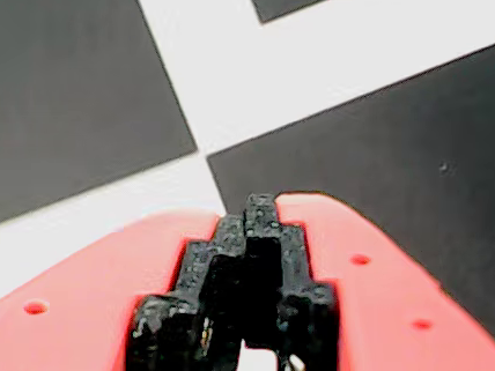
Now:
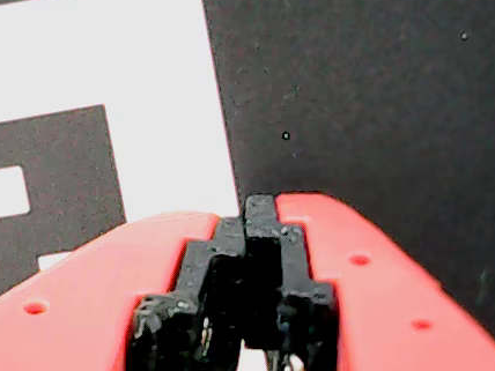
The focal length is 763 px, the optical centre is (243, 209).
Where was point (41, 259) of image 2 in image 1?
out of view
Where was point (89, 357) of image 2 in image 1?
on the gripper
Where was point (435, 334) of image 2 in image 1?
on the gripper
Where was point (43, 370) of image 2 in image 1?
on the gripper
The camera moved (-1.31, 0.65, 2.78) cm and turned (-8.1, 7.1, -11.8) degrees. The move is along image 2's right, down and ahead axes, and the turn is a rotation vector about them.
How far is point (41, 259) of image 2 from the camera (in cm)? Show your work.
Match in image 1: out of view, so can't triangulate
Estimated depth ~ 14.6 cm
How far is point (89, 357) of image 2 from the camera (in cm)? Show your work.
Match in image 1: it moves with the camera, so can't triangulate
Estimated depth ~ 7.8 cm
